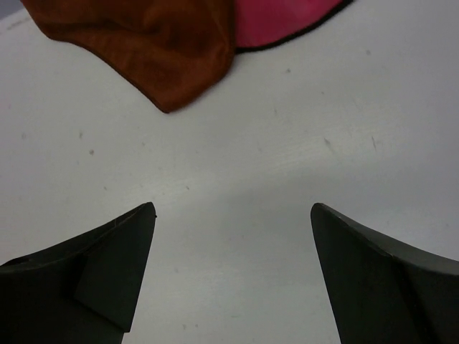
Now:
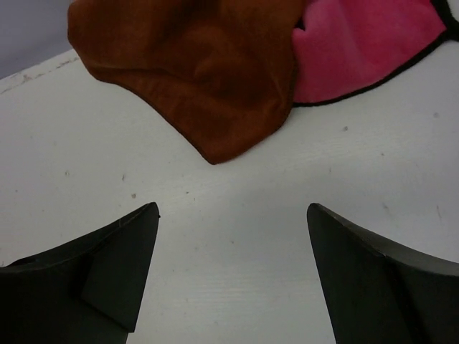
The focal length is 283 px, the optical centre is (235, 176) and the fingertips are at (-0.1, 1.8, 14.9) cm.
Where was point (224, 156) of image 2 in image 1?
[177, 104]
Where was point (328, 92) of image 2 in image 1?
[269, 35]
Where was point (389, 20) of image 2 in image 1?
out of view
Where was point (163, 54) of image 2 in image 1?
[110, 3]
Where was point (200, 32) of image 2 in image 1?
out of view
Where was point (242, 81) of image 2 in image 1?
[188, 28]
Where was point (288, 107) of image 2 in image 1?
[232, 50]
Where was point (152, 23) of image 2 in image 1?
out of view
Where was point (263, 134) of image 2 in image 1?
[212, 81]
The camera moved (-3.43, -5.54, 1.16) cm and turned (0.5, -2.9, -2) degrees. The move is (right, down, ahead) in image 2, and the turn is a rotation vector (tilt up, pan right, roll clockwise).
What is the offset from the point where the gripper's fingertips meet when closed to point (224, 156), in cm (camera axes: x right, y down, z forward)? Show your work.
Same point in image 1: (177, 104)
Lens distortion: small
Without the rotation = (177, 104) rotated by (-0.5, 2.9, 2) degrees = (194, 106)
Parallax in y = 106 - 156 = -50 px
Pixels from centre = 106 - 176 = -70 px
Depth = (focal length × move down - pixels from centre × move ahead) / parallax = (283 × (-5.54) - (-70) × 1.16) / (-50) = (-1567.82 - (-81.2)) / (-50) = -1486.62 / (-50) = 29.7 cm
Right of the camera = (x - centre x) × depth / focal length = (224 - 235) × 29.7 / 283 = -1.2 cm
Down from the camera = (y - centre y) × depth / focal length = (156 - 176) × 29.7 / 283 = -2.1 cm
Offset = (right, down, depth) - fingertips = (-1.2, -2.1, 29.7) - (-0.1, 1.8, 14.9) = (-1.1, -3.9, 14.8) cm
Would closing now pinch that exact spot? no
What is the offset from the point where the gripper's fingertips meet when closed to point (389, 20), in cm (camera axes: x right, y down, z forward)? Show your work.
Same point in image 1: out of view, so can't triangulate
Depth by eye ≈ 22.6 cm
Right of the camera ≈ 12.5 cm
Down from the camera ≈ -12.7 cm
Offset = (right, down, depth) - fingertips = (12.5, -12.7, 22.6) - (-0.1, 1.8, 14.9) = (12.6, -14.5, 7.7) cm
Would closing now pinch that exact spot? no
